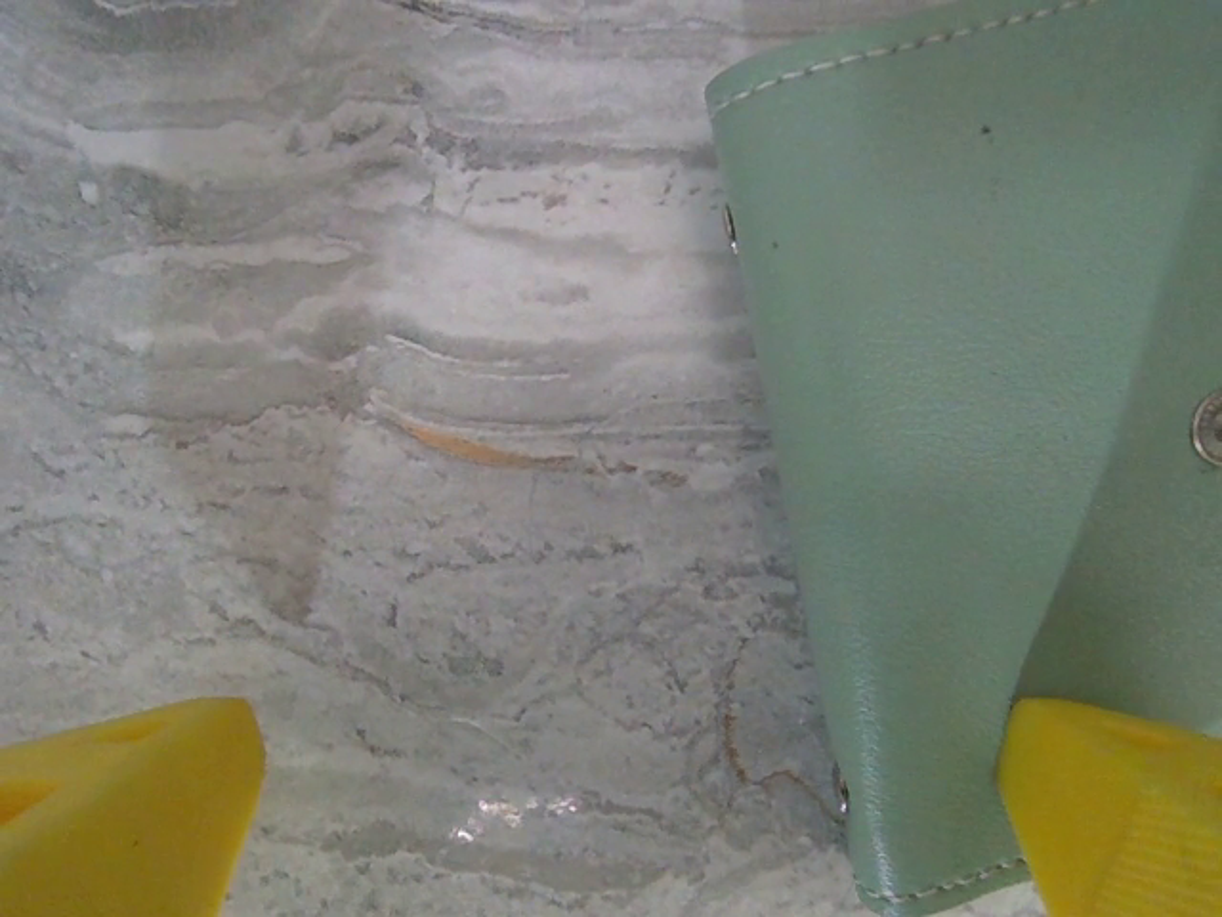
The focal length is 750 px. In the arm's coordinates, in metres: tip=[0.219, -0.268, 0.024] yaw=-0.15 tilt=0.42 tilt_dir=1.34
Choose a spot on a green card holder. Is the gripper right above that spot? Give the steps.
Green card holder: pixel (974, 190)
Spot straight below the gripper: (628, 712)
Error right in the image ≈ 0.036 m
Error up in the image ≈ 0.063 m
Image right, in the arm's axes = (cos(yaw), sin(yaw)) = (cos(-0.15), sin(-0.15)) = (0.989, -0.149)
Image up, in the arm's axes = (-sin(yaw), cos(yaw)) = (0.149, 0.989)
Move = error right · image right + error up · image up = 0.036 · (0.989, -0.149) + 0.063 · (0.149, 0.989) = (0.045, 0.057) m
Goal = tip + move = (0.219, -0.268) + (0.045, 0.057) = (0.264, -0.211) m
Length of the move = √(0.045² + 0.057²) = 0.073 m
Lined up (within 0.02 m)? 0.073 ≥ 0.02, so no
